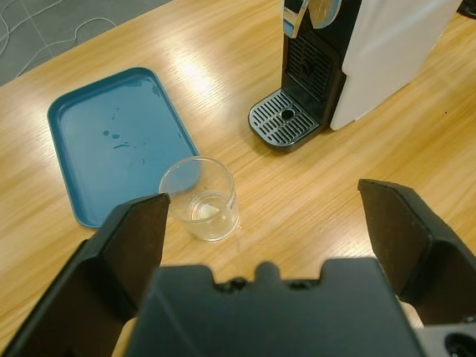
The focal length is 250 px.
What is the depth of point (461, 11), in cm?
45.2
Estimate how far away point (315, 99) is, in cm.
31.3
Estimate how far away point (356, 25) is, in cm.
21.0
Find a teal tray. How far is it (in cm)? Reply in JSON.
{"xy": [114, 146], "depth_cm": 35.3}
